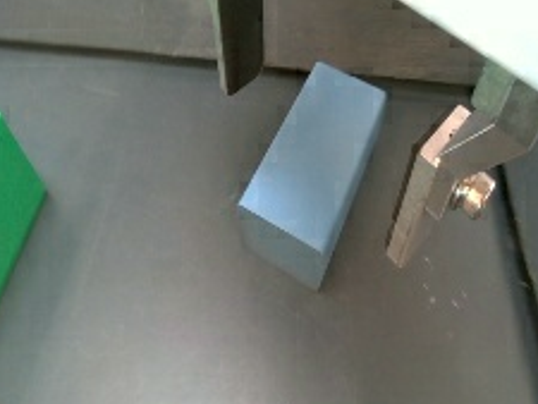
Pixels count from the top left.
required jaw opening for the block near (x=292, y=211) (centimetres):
5.1
